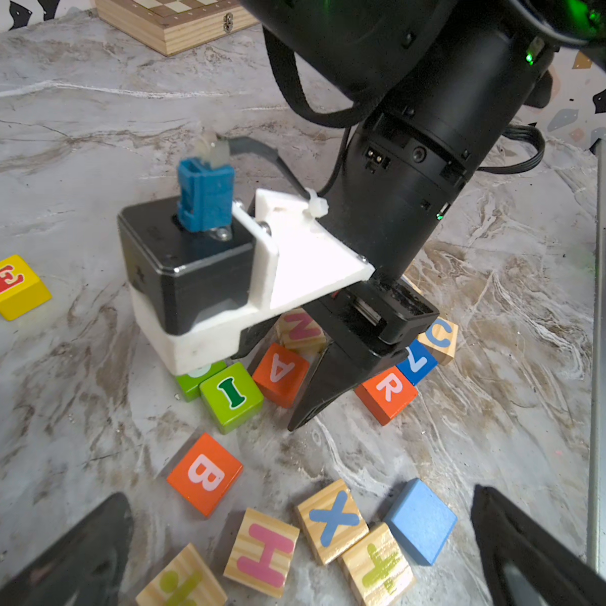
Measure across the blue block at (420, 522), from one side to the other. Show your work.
Actual size ≈ 3.3 cm
Opposite edges: (399, 544), (442, 501)
Apparent size = √((442 − 399)² + (544 − 501)²) = 61 px
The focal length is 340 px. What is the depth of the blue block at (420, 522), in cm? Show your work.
Distance from the camera = focal length × actual size ÷ apparent size = 340 × 3.3 ÷ 61 = 18.4 cm
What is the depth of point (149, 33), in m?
0.426
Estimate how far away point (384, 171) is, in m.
0.144
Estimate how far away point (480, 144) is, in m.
0.142
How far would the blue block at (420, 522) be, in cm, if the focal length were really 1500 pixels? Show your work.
Distance from the camera = focal length × actual size ÷ apparent size = 1500 × 3.3 ÷ 61 = 81.1 cm
